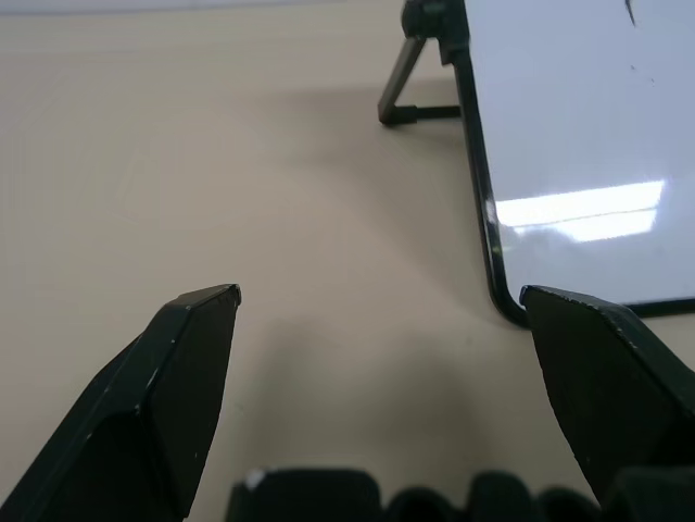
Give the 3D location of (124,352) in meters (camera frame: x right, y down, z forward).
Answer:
(-0.035, 0.014, 0.067)

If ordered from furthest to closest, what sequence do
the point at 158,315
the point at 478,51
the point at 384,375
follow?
the point at 478,51
the point at 384,375
the point at 158,315

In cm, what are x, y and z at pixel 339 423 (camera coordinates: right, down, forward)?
(-0.2, 3.9, 10.4)

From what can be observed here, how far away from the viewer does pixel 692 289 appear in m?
0.131

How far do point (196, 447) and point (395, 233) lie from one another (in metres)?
0.098

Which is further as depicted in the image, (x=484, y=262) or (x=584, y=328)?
(x=484, y=262)

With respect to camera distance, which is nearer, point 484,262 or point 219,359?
point 219,359

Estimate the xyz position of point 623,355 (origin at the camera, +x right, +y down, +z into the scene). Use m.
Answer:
(0.044, 0.015, 0.067)

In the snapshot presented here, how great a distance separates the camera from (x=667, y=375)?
6.2cm

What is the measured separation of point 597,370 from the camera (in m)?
0.073

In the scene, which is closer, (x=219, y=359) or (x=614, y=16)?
(x=219, y=359)

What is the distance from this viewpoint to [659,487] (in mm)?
50

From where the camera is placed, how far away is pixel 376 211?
15.6 centimetres

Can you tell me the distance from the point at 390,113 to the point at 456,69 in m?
0.039

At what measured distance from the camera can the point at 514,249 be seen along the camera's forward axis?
0.131 meters

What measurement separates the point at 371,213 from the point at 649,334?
100 mm

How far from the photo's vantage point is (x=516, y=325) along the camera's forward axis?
5.11 inches

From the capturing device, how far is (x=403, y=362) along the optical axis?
0.119 metres

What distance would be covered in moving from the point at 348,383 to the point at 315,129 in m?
0.114

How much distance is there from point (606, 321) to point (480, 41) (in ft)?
0.380

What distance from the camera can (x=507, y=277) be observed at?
0.128 metres

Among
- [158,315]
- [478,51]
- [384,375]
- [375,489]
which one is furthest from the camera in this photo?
[478,51]
